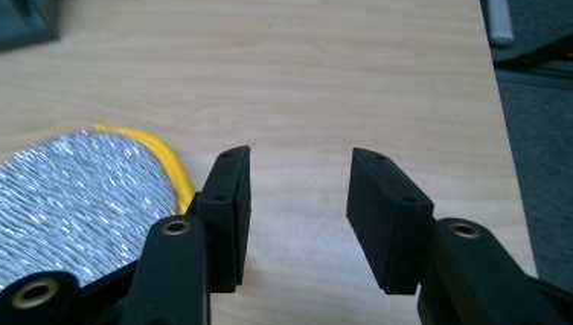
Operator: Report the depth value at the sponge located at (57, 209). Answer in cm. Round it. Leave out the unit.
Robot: 14
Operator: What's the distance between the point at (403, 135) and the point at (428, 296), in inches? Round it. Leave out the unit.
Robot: 5
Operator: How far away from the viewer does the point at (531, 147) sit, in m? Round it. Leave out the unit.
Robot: 0.91
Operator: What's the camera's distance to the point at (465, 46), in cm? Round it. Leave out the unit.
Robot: 23
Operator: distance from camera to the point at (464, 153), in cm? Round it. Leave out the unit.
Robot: 18
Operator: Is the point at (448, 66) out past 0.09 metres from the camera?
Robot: yes
